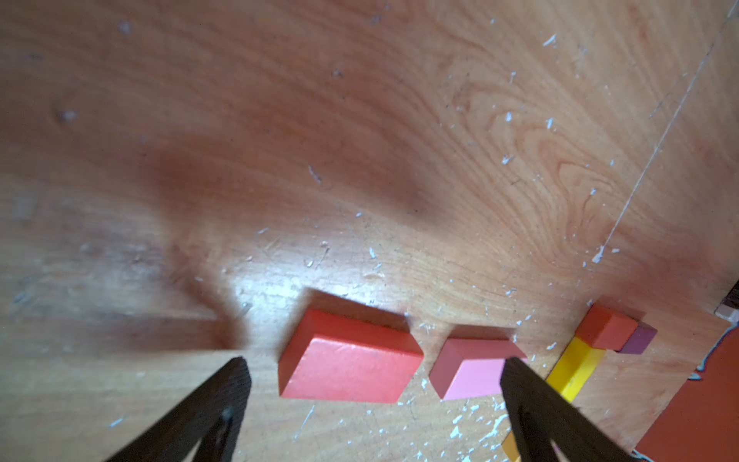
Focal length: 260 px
Coming at the yellow bar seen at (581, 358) from the side opposite the gripper: is that from the right or left in the image?
Answer: Right.
Suppose both were swapped for identical balls at the same spots. Which ball would appear larger, the long red block seen at (347, 360) or the yellow bar?
Answer: The long red block.
Someone ordered these by distance from the lens, farthest first: the long red block seen at (347, 360), then the small red block seen at (606, 328). Is that wrong or correct?
Answer: Wrong.
If x increases rightward in the image, is the image x of the small red block seen at (606, 328) minus the image x of the long red block seen at (347, 360) positive or negative?
Answer: Positive.
If someone wants the gripper to back off from the small red block seen at (606, 328), which way, left or right, should they move it in the camera's view?
Answer: Left.
If a detector's box slid from the long red block seen at (347, 360) onto the yellow bar by mistake, did it slide left or right?
Answer: Right.
